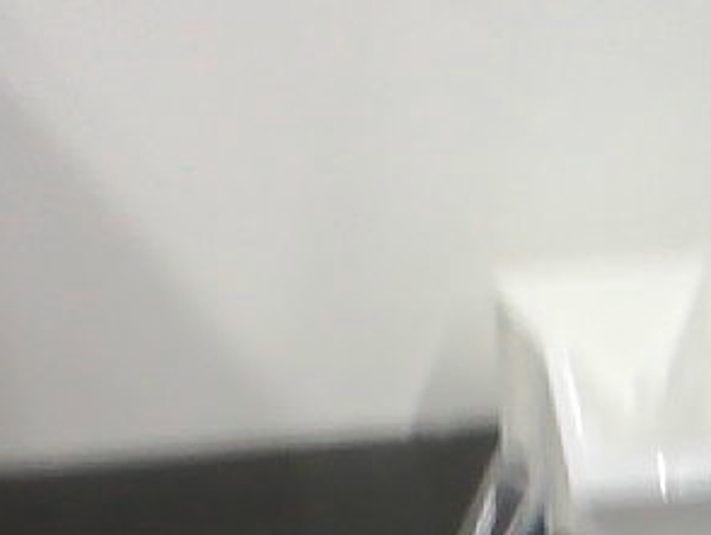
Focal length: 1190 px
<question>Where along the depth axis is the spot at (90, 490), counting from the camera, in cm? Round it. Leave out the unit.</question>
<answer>78</answer>
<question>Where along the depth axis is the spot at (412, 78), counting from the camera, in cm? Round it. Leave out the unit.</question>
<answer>82</answer>
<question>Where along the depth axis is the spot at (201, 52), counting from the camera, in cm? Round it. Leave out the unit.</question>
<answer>81</answer>
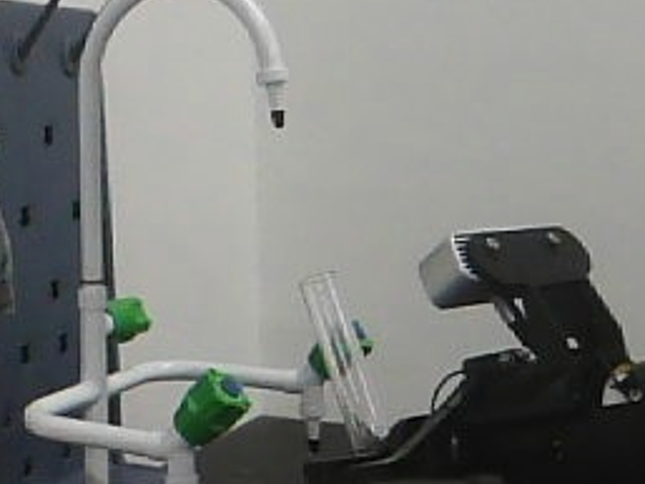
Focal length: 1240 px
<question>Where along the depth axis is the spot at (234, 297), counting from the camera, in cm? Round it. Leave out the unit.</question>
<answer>171</answer>
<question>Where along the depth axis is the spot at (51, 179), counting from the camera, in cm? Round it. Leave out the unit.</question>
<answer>122</answer>
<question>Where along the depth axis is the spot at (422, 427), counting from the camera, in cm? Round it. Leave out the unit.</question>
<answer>56</answer>
